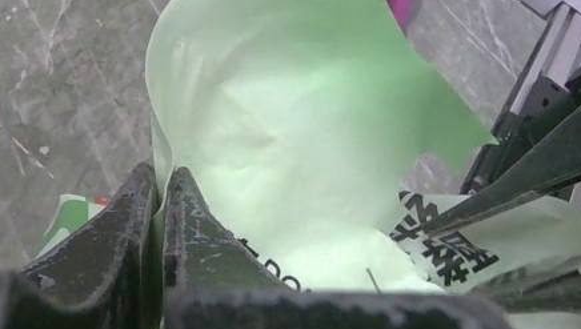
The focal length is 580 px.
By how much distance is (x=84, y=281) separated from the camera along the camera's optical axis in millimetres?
74

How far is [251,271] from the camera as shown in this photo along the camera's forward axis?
0.273ft

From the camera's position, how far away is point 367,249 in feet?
0.632

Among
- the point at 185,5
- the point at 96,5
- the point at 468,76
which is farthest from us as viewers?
the point at 468,76

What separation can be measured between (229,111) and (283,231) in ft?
0.139

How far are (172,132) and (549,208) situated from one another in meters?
0.156

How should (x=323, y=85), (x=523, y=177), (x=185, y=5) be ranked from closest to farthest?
(x=185, y=5) → (x=323, y=85) → (x=523, y=177)

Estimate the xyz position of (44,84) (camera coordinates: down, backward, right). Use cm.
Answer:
(-5.7, -39.6, -17.9)

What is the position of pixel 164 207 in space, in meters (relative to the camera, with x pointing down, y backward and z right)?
(0.008, -0.112, -0.025)

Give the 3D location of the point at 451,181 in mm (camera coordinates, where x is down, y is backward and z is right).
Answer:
(14, -532, 136)

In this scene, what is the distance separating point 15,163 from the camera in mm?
358

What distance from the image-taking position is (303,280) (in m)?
0.183

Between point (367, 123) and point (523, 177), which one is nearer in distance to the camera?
point (367, 123)

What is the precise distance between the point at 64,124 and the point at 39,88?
0.035 meters

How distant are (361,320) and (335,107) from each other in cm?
14.2

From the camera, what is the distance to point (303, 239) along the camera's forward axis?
182mm

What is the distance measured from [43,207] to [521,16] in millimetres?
620

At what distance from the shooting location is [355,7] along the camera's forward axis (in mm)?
163

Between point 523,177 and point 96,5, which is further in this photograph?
point 96,5

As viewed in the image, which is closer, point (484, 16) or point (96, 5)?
point (96, 5)

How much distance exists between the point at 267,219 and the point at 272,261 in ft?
0.046

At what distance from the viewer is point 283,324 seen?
0.034 metres

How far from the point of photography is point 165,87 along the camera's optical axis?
144 millimetres
